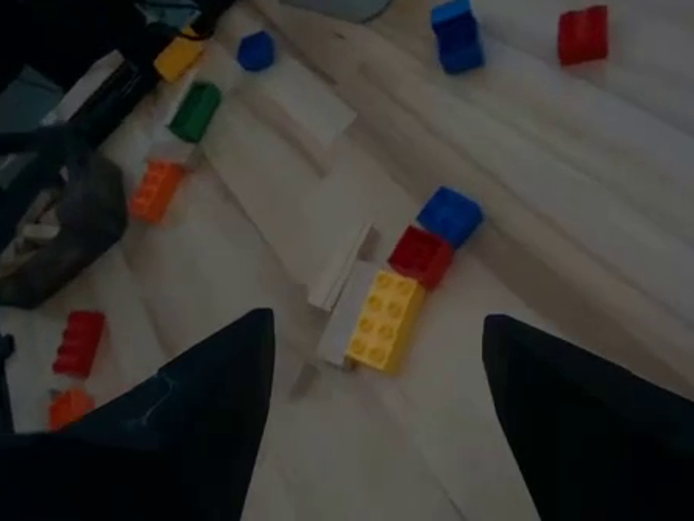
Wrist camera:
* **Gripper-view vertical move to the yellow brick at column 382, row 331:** Down.
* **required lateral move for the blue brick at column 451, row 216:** Right.
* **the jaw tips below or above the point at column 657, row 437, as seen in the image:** Above.
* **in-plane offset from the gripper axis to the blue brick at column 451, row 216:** 6.7 centimeters right, 4.8 centimeters down.
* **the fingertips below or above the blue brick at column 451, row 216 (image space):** Below.
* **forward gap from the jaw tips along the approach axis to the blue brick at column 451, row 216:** 23.4 centimeters.
